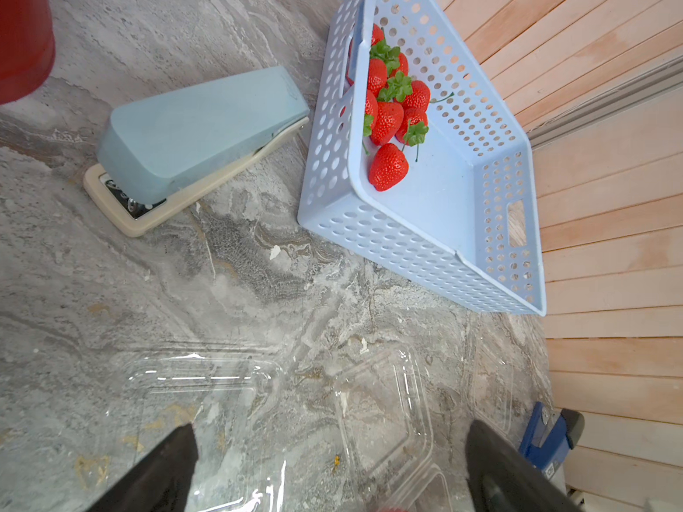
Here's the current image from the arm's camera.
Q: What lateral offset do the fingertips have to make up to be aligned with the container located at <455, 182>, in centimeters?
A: 18.6 cm right
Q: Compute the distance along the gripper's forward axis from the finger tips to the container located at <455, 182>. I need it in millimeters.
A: 379 mm
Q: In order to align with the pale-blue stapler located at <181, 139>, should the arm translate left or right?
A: left
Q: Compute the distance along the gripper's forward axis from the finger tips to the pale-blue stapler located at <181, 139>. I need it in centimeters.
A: 8.5 cm
